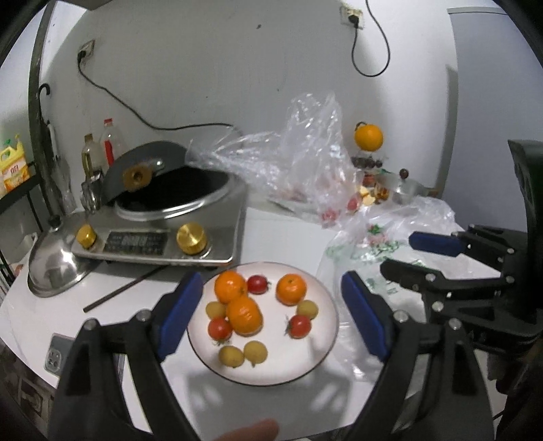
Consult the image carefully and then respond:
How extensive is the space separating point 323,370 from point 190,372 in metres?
0.150

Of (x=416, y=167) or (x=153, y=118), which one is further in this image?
(x=416, y=167)

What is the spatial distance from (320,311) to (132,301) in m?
0.278

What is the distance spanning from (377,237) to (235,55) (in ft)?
2.127

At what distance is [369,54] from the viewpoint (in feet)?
1.681

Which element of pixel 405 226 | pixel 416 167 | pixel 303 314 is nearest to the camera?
pixel 303 314

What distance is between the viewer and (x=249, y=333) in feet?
0.679

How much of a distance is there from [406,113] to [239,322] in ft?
2.991

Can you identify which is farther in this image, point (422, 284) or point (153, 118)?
point (153, 118)

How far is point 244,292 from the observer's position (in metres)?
0.248

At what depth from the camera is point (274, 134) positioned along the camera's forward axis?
0.507 metres

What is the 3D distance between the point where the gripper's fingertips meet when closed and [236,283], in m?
0.129

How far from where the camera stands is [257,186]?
0.452 m

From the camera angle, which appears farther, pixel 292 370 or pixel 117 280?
pixel 117 280

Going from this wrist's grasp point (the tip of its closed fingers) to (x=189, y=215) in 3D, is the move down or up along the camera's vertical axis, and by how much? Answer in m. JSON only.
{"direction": "up", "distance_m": 0.041}

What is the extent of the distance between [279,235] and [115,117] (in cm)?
69.0

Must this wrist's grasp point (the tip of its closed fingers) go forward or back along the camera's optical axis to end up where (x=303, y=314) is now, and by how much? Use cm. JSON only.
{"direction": "forward", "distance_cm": 9.8}

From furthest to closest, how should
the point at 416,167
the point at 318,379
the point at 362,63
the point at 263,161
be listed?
the point at 416,167, the point at 362,63, the point at 263,161, the point at 318,379

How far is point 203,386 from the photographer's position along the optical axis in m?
0.162

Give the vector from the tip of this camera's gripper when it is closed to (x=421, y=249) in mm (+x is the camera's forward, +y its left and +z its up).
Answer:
(23, -140, 7)

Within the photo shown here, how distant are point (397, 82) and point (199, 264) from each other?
896 mm

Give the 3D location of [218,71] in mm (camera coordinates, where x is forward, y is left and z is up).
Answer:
(517, 162, 463)

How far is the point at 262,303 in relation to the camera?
0.863ft

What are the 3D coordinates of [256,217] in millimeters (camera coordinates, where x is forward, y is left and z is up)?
(470, 32, 3)

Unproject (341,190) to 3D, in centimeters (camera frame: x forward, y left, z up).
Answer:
(42.0, -15.2, 6.0)

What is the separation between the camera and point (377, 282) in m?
0.288

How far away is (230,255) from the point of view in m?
0.261
